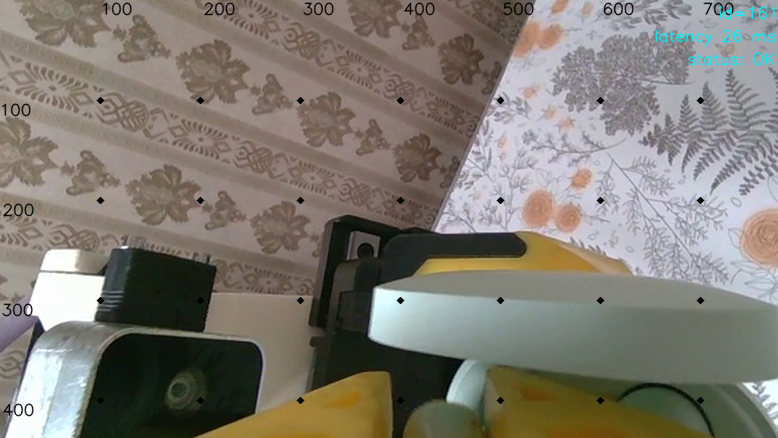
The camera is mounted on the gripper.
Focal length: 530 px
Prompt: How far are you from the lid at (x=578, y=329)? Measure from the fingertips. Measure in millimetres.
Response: 44 mm.

